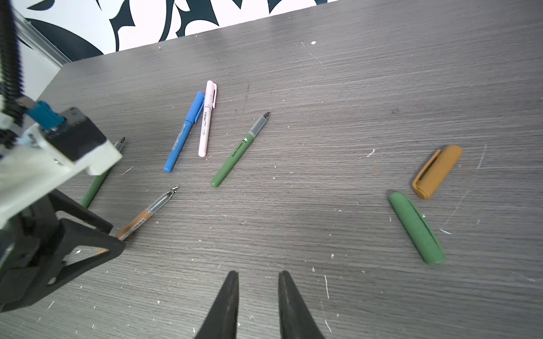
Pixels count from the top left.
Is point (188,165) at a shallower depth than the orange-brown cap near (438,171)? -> No.
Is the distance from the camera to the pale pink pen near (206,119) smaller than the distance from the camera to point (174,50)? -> Yes.
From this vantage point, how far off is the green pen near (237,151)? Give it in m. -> I'd estimate 0.248 metres.
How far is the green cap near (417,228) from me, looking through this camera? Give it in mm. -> 161 millimetres from the camera.
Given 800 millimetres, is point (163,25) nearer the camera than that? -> Yes.
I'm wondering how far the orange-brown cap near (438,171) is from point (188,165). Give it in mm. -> That's roughly 286 millimetres.
